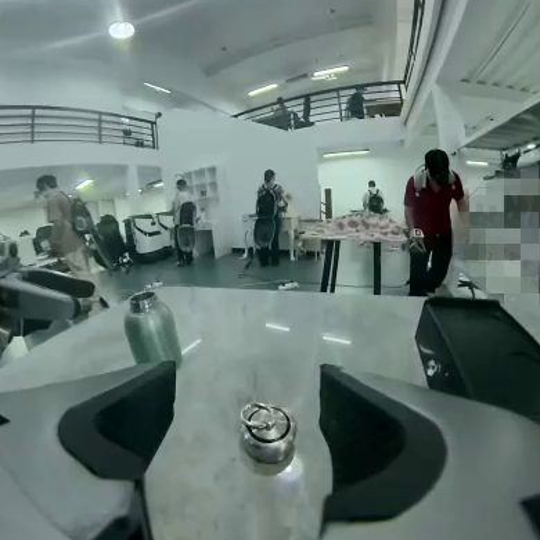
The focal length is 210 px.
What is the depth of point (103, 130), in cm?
411.8
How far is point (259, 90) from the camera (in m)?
7.347
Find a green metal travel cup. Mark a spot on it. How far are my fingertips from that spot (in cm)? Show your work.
Where the fingertips would meet: pixel (229, 362), depth ≈ 10.7 cm
Green metal travel cup: pixel (150, 327), depth ≈ 27.4 cm
Ahead = object depth - fingertip depth = 27.4 - 10.7 = 16.7 cm
Right of the fingertips ≈ -12.3 cm
Down from the fingertips ≈ 3.7 cm
Distance = √(ahead² + right² + down²) = √(16.7² + (-12.3)² + 3.7²) = 21.1 cm
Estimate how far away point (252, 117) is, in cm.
542.3
